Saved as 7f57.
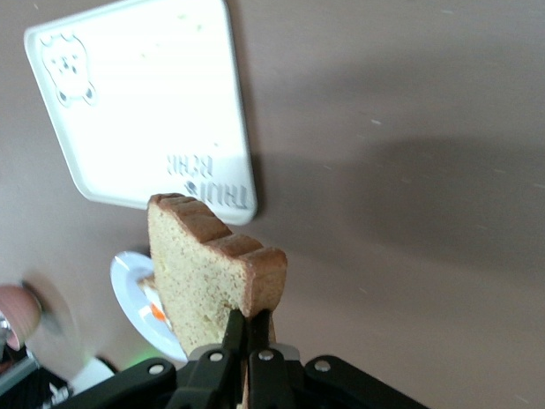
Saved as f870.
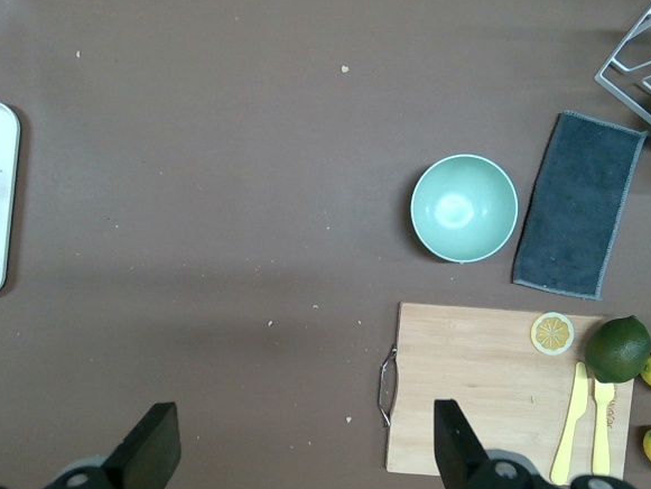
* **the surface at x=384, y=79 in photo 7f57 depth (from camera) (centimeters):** 28.6
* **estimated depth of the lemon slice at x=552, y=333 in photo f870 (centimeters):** 56.7
